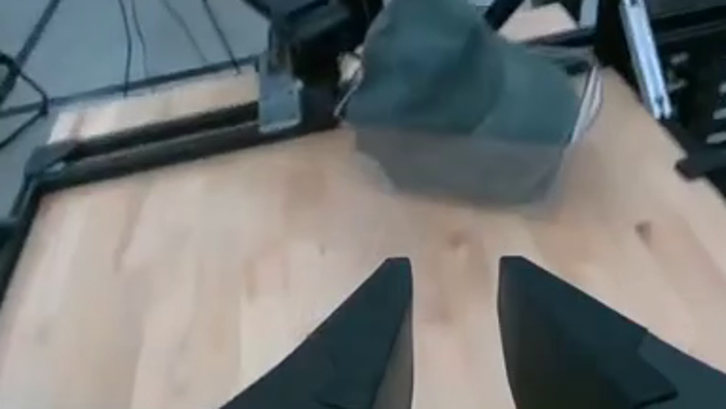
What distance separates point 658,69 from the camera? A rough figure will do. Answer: about 26 in
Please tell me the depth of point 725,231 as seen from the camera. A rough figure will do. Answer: about 21 in
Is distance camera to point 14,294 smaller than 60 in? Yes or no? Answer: yes
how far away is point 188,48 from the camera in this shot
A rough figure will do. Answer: about 114 in
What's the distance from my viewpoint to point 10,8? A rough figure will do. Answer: about 141 in
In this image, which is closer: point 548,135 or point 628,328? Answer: point 628,328
